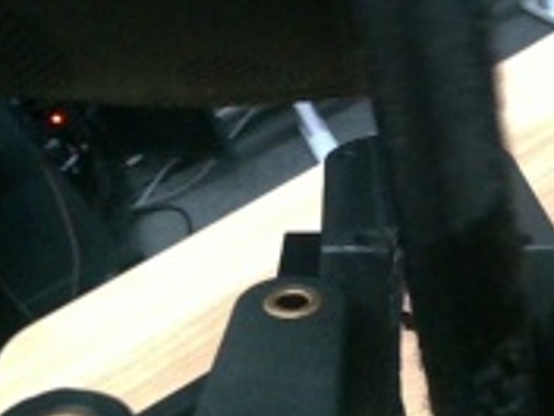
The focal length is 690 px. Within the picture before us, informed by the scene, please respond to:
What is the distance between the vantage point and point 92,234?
149.1 centimetres

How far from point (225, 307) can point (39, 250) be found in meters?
1.040

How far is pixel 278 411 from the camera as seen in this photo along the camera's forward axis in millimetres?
60

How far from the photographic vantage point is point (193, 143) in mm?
1842

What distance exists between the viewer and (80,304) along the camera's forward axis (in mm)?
544

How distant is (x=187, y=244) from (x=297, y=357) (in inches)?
18.81

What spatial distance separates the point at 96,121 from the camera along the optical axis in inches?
76.71

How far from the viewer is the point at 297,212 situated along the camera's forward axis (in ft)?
1.646

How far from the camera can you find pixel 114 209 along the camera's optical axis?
1.744 metres

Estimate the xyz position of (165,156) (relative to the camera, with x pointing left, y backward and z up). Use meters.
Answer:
(0.312, -1.989, 0.151)

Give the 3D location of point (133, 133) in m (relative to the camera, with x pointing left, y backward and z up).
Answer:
(0.401, -1.991, 0.213)

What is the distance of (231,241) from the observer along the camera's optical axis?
0.516 meters

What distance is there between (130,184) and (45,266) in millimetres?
592
